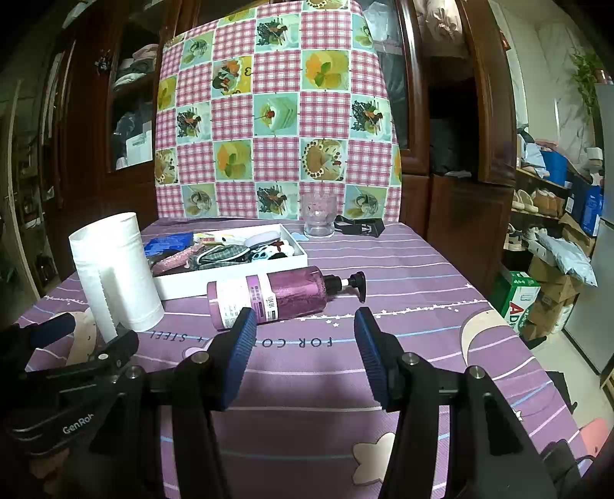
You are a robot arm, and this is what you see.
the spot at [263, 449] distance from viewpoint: 4.9 inches.
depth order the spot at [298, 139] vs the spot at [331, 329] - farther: The spot at [298, 139].
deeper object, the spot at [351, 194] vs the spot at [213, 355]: The spot at [351, 194].
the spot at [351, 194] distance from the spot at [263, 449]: 24.2 inches.
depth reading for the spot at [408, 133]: 22.7 inches.
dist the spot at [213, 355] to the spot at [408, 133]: 28.2 inches.
